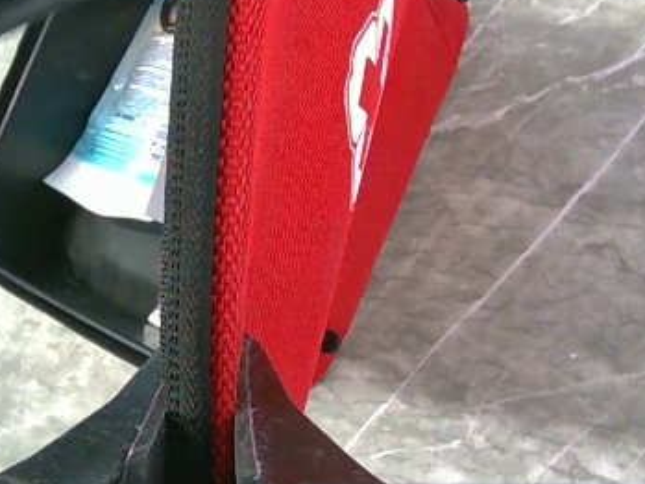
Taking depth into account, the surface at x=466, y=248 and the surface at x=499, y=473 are 11.0 cm apart.
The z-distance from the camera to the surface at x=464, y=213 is 38.3 cm.
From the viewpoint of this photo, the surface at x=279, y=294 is 15.3 cm away.
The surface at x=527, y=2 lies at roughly 39.7 cm from the camera.
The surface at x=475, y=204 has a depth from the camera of 38.2 cm.
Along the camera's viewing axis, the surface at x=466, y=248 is 37.9 cm out.
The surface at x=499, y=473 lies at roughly 34.8 cm from the camera.
